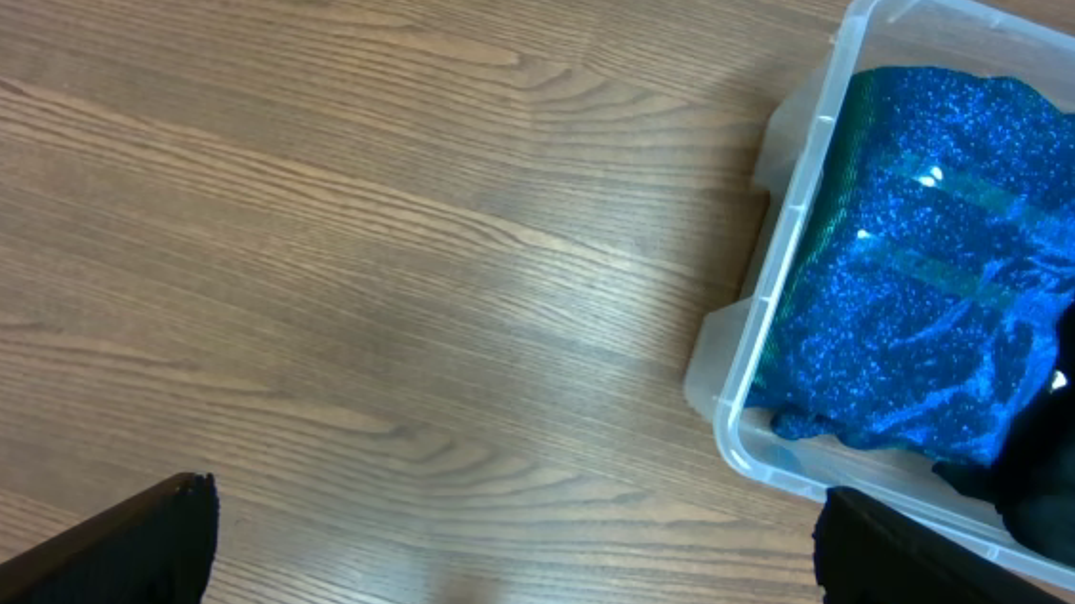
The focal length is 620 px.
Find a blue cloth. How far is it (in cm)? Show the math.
Position in the image: (965, 206)
Endpoints: (887, 446), (1008, 79)
Size in pixels = √((1008 − 887)² + (446 − 79)²) = 386 px
Physical size ≈ 20.6 cm
Depth = focal length × physical size ÷ size in pixels = 620 × 20.6 ÷ 386 = 33.1 cm
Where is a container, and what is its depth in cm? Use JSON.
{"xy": [912, 25], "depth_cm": 33.6}
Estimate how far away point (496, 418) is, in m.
0.45
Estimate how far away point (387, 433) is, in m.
0.45
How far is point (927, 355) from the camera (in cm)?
33.5
